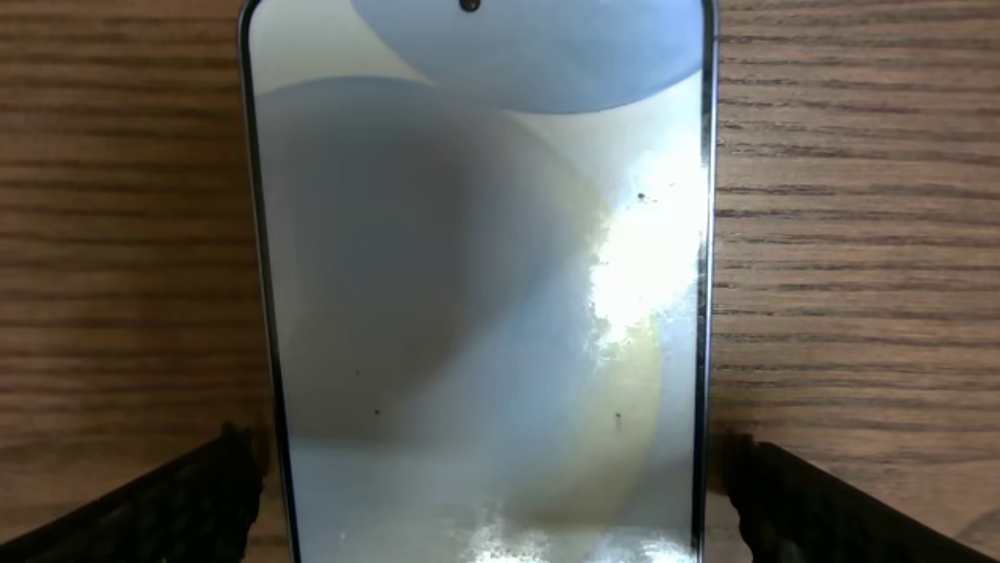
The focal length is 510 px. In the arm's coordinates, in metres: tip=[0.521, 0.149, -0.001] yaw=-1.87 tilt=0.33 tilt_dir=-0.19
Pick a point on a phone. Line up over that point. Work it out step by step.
Phone: pixel (480, 133)
Spot straight below the gripper: (496, 462)
Gap right in the image ≈ -0.002 m
Gap up in the image ≈ 0.058 m
Image right, in the arm's axes = (cos(yaw), sin(yaw)) = (cos(-1.87), sin(-1.87)) = (-0.295, -0.956)
Image up, in the arm's axes = (-sin(yaw), cos(yaw)) = (0.956, -0.295)
Move = gap right × image right + gap up × image up = -0.002 × (-0.295, -0.956) + 0.058 × (0.956, -0.295) = (0.056, -0.015) m
New position = tip + move = (0.521, 0.149) + (0.056, -0.015) = (0.577, 0.134) m
Length of the move = √(0.056² + (-0.015)²) = 0.058 m
Lined up already (within 0.02 m)? 0.058 ≥ 0.02, so no
